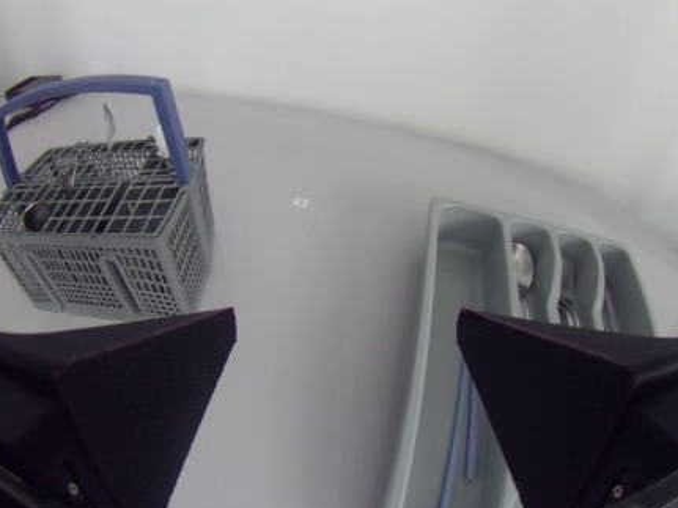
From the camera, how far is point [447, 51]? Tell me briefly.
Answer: Point [447, 51] sits about 504 mm away.
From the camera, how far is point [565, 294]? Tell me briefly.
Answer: Point [565, 294] sits about 354 mm away.
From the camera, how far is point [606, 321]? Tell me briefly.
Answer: Point [606, 321] sits about 332 mm away.
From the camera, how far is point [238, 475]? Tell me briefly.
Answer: Point [238, 475] sits about 229 mm away.
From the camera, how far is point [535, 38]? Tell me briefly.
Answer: Point [535, 38] sits about 435 mm away.
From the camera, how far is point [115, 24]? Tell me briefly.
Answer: Point [115, 24] sits about 613 mm away.
